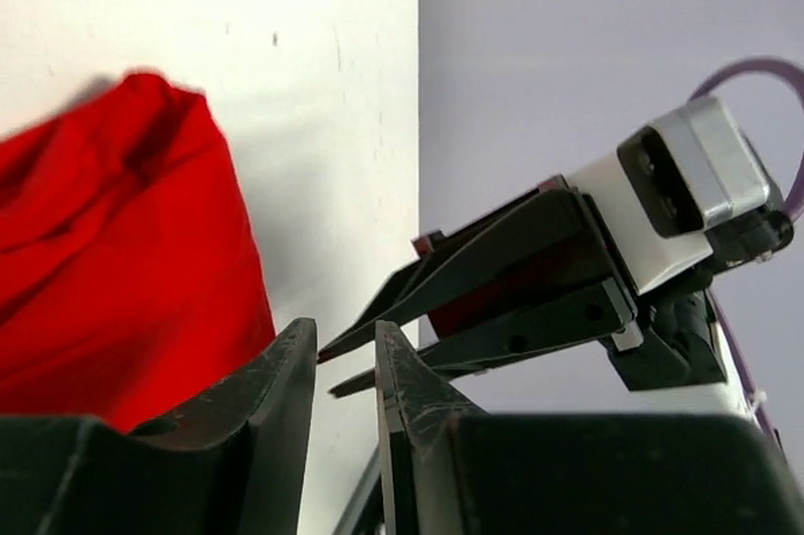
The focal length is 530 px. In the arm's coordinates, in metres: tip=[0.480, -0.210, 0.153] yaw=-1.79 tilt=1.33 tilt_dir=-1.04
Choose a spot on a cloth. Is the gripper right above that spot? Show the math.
Cloth: at (106, 293)
Spot straight below the gripper: (110, 309)
Error right in the picture ≈ -0.001 m
Error up in the picture ≈ 0.006 m
Picture right, in the arm's axes = (cos(yaw), sin(yaw)) = (cos(-1.79), sin(-1.79)) = (-0.217, -0.976)
Picture up, in the arm's axes = (-sin(yaw), cos(yaw)) = (0.976, -0.217)
Move = error right × picture right + error up × picture up = -0.001 × (-0.217, -0.976) + 0.006 × (0.976, -0.217) = (0.006, 0.000) m
Target = tip + move = (0.480, -0.210) + (0.006, 0.000) = (0.486, -0.210) m
Distance to move = √(0.006² + 0.000²) = 0.006 m
Lined up (within 0.02 m)? 0.006 < 0.02, so yes
